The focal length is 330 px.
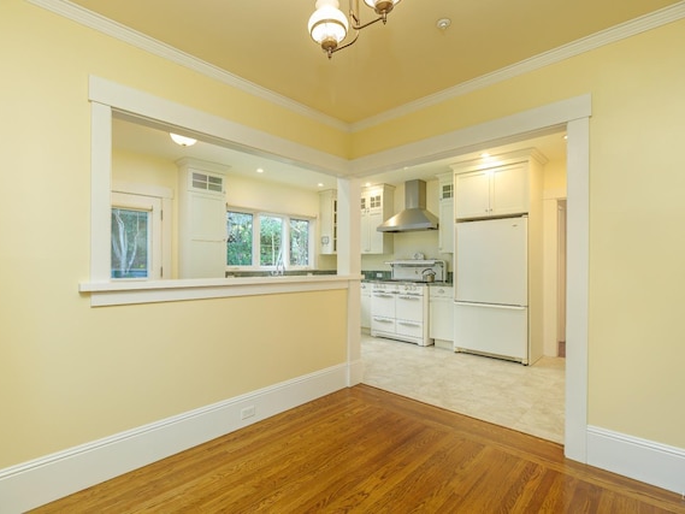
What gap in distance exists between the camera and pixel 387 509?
5.61ft

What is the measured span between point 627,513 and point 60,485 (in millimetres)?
2959

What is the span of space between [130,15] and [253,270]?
4.18 metres

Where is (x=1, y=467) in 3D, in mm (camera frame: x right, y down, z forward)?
(-1691, 1045, 1616)

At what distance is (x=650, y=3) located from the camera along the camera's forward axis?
1.83m

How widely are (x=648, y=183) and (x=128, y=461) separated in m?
3.51

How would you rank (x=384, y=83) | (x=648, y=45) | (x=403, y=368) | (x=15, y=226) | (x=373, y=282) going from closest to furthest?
1. (x=15, y=226)
2. (x=648, y=45)
3. (x=384, y=83)
4. (x=403, y=368)
5. (x=373, y=282)

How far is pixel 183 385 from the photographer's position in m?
2.28

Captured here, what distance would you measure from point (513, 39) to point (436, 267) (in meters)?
3.81

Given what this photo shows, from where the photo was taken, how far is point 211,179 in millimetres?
4906

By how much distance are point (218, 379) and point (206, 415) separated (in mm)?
249

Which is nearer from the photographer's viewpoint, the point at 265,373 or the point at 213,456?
the point at 213,456

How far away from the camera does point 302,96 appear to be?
9.47 ft

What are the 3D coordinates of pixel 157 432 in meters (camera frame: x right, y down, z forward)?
(-1.20, 1.13, 2.12)

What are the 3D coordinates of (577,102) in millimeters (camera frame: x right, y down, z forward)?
(1523, -1002, 2172)

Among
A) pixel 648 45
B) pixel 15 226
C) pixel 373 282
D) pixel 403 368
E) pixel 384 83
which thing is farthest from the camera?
pixel 373 282

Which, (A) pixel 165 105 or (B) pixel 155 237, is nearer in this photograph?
(A) pixel 165 105

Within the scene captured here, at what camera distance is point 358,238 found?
11.8 feet

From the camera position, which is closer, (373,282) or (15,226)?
(15,226)

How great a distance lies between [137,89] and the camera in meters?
2.07

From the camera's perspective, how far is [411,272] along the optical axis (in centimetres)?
587

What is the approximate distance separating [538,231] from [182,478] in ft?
15.4

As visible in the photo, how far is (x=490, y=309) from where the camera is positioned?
14.7 feet
